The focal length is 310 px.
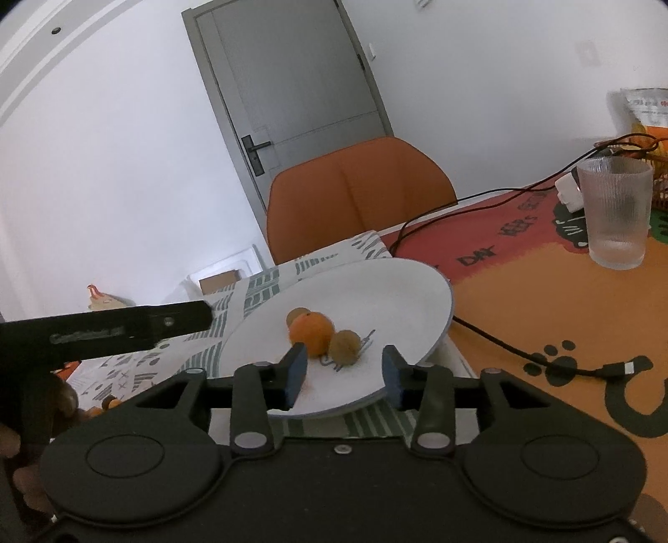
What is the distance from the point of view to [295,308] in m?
0.329

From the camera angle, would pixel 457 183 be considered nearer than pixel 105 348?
No

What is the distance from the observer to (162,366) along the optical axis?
0.347 metres

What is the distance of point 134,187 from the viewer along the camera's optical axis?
4.913ft

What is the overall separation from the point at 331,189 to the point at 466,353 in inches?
25.32

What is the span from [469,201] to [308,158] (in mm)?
1244

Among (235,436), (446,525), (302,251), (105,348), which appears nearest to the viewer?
(446,525)

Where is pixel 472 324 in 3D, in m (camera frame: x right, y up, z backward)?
(0.111, -0.041, -0.250)

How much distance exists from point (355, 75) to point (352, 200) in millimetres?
1161

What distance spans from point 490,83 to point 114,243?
2.106 meters

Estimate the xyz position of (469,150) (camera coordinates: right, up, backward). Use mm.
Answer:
(451, 451, -992)

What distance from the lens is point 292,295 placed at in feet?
1.106

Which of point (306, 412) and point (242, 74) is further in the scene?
point (242, 74)

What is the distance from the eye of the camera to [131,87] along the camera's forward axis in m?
1.276

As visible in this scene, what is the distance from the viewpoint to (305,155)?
160.9cm

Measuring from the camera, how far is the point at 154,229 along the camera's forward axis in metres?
1.605

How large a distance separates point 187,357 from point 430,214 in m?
0.463

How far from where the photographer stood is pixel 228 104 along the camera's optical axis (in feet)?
4.713

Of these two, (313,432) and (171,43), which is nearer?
(313,432)

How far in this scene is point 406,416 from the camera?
0.609ft

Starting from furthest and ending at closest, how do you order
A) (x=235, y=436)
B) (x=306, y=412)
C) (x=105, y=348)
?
(x=306, y=412) > (x=105, y=348) > (x=235, y=436)

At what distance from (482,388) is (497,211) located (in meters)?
0.453

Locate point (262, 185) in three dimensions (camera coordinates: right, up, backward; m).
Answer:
(-0.450, 0.499, -1.630)
